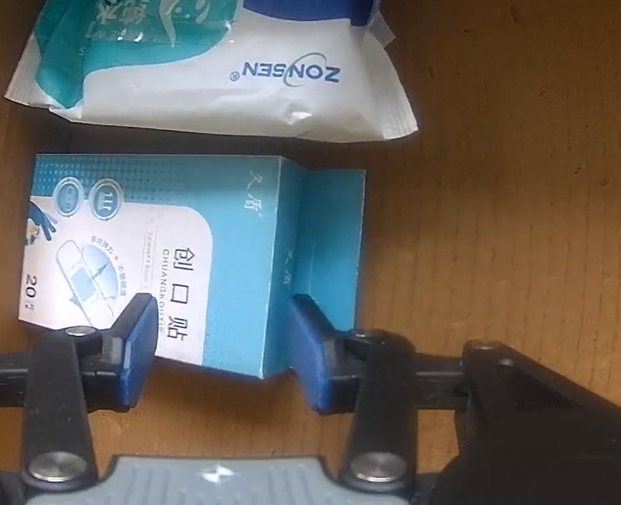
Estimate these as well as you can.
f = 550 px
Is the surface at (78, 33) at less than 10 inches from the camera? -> Yes
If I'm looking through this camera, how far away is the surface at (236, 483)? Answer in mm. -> About 61 millimetres
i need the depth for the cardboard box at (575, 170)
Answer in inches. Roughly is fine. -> About 6 inches
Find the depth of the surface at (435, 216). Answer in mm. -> About 176 millimetres
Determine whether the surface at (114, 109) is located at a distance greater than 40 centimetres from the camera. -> No
